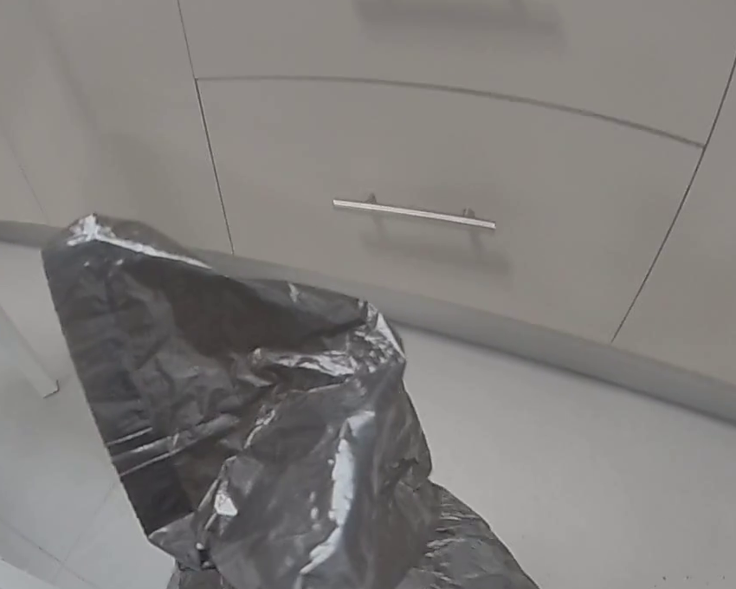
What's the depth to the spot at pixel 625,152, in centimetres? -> 34.1 cm
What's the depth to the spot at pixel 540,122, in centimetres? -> 35.2 cm
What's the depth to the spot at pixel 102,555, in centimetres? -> 36.3 cm
